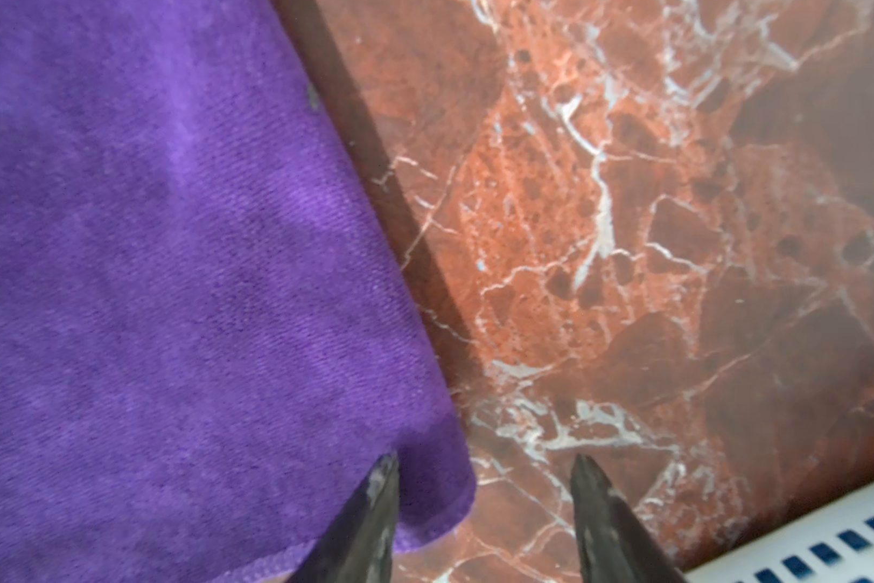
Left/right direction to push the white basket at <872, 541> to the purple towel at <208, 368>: left.
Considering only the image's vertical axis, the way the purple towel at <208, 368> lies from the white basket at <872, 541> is up.
